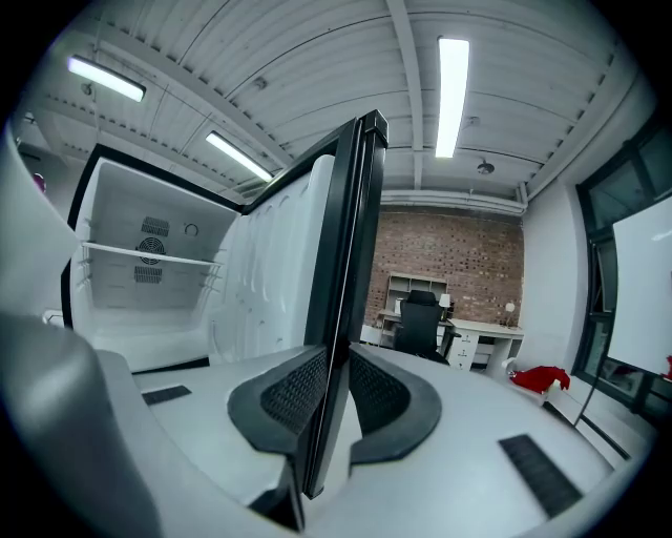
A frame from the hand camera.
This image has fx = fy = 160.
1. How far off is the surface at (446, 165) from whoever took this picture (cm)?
roughly 173.8 centimetres
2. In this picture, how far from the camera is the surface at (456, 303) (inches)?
roughly 82.9 inches
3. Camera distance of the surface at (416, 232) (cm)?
roughly 246.1 centimetres
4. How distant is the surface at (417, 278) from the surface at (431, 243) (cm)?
roughly 65.1 centimetres
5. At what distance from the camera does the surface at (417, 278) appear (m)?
roughly 2.275 metres
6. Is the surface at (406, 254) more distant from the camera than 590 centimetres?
no
